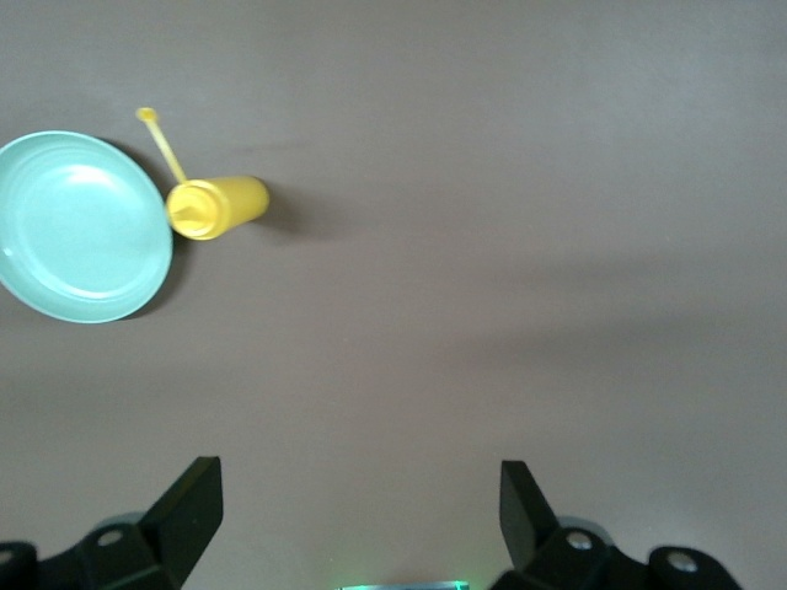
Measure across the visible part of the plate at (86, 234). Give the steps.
Actual span ~ 19.6 cm
Opposite edges: (86, 135), (86, 322)
Span in the image = 322 - 135 = 187 px
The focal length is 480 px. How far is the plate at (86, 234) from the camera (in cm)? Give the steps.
Depth = focal length * actual span / span in the image = 480 * 19.6 / 187 = 50.3 cm
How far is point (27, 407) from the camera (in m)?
0.57
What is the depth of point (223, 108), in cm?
48.3
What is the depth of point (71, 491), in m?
0.60
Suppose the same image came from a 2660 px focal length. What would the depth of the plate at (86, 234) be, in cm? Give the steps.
Depth = focal length * actual span / span in the image = 2660 * 19.6 / 187 = 278.8 cm
